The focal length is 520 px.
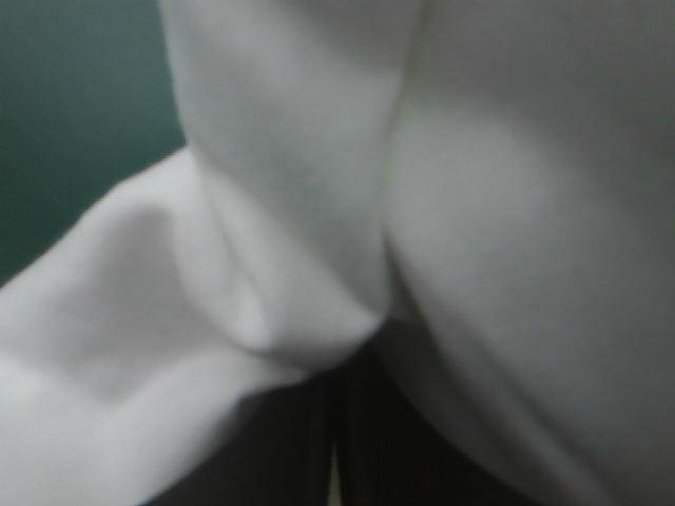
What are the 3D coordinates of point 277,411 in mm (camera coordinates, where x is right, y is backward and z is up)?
(-9, -81, -29)

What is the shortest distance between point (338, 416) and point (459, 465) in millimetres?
36

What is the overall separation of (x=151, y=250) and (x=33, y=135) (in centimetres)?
3.3

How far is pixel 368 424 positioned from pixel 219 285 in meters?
0.05

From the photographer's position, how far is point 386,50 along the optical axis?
0.11m

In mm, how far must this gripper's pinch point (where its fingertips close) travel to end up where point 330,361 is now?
23

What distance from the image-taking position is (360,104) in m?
0.11

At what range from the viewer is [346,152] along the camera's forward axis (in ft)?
0.35

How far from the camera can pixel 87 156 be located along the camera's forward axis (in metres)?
0.11

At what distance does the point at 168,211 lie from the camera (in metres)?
0.11

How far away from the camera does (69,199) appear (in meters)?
0.11

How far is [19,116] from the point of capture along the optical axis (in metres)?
0.11

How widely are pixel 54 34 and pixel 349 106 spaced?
2.40 inches

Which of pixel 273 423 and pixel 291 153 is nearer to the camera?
pixel 273 423

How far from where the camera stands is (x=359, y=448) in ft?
0.23

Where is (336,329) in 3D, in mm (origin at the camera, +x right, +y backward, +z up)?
(1, -110, -22)

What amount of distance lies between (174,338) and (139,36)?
63 millimetres

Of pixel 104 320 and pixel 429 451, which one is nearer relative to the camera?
pixel 429 451

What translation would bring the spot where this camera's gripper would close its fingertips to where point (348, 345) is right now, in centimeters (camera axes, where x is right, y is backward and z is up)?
(0.1, 1.6, 0.8)

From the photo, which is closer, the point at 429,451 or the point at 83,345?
the point at 429,451

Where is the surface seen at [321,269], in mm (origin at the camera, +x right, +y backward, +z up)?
(-3, -109, -9)

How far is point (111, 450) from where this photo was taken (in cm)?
10.4
